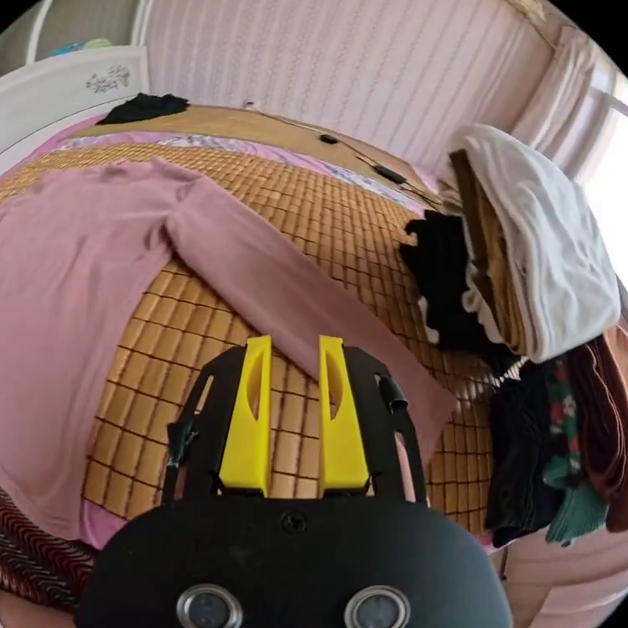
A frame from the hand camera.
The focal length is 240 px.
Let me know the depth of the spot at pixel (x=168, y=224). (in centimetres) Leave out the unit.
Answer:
33
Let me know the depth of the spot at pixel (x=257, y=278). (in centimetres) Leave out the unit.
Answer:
32
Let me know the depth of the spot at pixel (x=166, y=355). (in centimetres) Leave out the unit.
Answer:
22
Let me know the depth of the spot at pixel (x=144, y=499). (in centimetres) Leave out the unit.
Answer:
13
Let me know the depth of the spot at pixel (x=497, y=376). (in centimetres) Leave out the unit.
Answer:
39
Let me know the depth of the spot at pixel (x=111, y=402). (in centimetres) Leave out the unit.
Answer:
17
